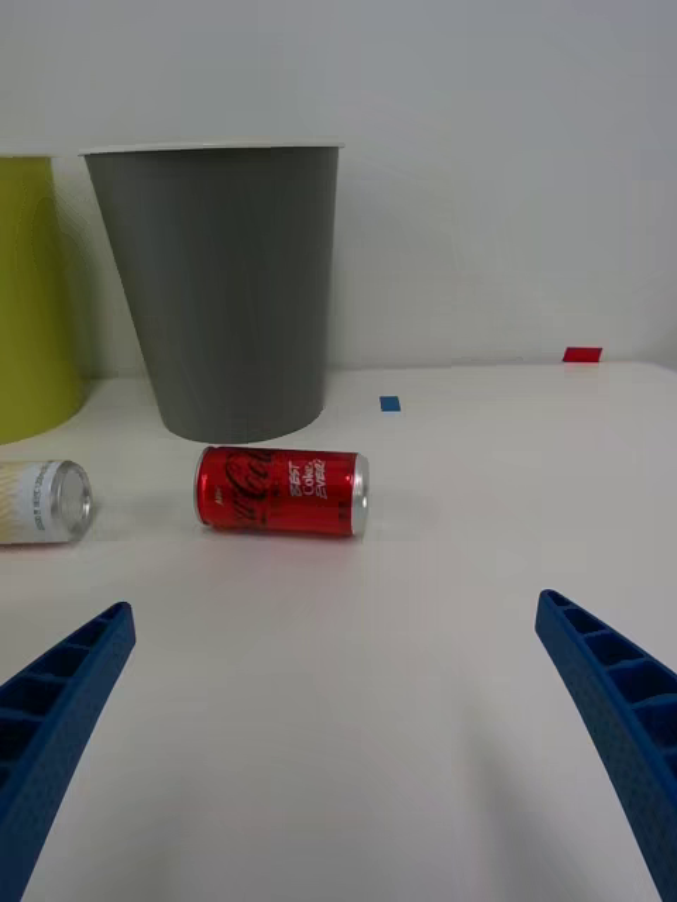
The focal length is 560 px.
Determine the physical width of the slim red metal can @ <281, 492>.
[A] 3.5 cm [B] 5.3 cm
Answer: [B]
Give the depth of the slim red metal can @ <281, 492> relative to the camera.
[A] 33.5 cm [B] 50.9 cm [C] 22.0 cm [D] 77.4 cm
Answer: [A]
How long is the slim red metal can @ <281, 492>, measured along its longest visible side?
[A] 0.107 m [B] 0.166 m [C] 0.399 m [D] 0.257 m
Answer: [A]
